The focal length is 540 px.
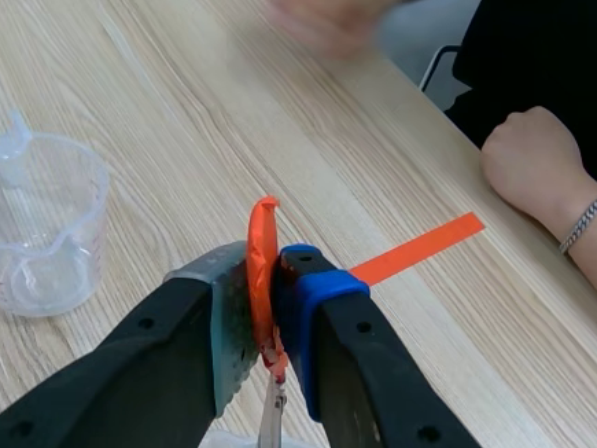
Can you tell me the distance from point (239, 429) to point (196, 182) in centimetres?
20.3

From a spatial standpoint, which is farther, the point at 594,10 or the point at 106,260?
the point at 594,10

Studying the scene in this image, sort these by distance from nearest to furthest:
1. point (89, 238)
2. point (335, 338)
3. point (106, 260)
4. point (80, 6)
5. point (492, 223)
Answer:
point (335, 338) < point (89, 238) < point (106, 260) < point (492, 223) < point (80, 6)

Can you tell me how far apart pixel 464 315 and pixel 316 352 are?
0.327 metres

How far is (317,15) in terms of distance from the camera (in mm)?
502

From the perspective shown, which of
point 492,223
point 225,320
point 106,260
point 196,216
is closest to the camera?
point 225,320

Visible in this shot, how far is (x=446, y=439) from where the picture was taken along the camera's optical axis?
6.3cm

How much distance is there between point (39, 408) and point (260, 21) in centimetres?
57.4

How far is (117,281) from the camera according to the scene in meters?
0.380

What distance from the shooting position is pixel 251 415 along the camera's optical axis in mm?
335

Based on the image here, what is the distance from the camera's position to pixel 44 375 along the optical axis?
0.333m

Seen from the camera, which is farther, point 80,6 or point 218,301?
point 80,6

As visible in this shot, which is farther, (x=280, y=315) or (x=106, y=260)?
(x=106, y=260)

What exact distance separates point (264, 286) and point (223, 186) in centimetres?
33.6

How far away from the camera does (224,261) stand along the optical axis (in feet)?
0.375

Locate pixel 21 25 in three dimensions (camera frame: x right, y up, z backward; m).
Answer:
(-0.261, 0.187, -0.525)

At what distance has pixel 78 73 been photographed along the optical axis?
498mm

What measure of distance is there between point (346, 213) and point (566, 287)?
0.192 m

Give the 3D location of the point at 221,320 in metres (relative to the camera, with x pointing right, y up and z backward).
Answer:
(-0.015, -0.019, -0.107)

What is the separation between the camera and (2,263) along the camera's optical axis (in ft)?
0.954

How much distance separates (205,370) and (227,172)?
0.363 metres

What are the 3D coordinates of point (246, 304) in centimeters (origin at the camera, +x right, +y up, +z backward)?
(-1.2, -1.8, -12.0)

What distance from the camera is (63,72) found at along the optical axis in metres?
0.496
